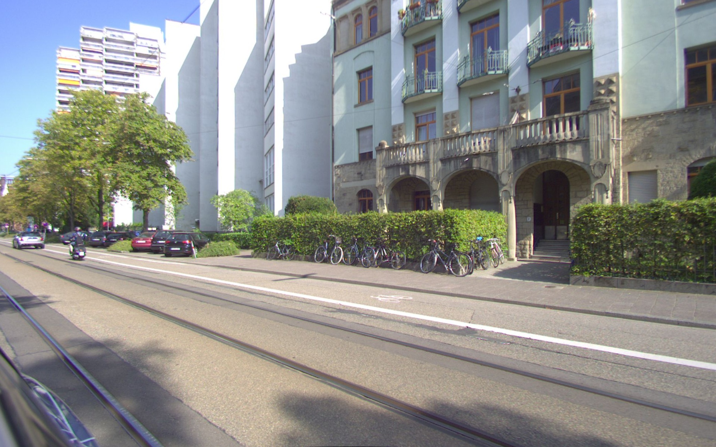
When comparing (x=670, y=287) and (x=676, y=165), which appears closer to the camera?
(x=670, y=287)

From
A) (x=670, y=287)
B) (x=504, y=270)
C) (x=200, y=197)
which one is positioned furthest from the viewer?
(x=200, y=197)

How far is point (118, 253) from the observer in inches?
1009

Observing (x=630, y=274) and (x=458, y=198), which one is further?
(x=458, y=198)

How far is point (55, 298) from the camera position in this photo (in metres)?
7.97

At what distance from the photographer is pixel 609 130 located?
12.2 m

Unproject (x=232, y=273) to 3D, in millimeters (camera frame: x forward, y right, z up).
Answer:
(13372, -4292, -1788)

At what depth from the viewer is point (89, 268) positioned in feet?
49.1

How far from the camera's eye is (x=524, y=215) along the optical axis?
1531cm

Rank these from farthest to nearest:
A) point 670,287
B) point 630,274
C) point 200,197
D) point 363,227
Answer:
point 200,197 > point 363,227 > point 630,274 > point 670,287

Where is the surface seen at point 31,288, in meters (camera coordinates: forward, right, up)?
(9.27, -8.00, -1.61)

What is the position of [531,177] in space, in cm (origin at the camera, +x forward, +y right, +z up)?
(1514, 731, 176)

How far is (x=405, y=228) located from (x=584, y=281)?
540cm

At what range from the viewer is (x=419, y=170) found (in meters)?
16.9

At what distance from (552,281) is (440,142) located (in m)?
8.18

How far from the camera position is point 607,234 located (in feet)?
29.2

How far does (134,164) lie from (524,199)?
1093 inches

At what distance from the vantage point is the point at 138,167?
28.2m

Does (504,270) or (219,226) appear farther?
(219,226)

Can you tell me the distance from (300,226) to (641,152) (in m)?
13.2

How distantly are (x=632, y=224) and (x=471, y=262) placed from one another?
4.09 metres

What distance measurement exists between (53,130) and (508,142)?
41324mm

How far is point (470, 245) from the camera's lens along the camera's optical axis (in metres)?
11.7
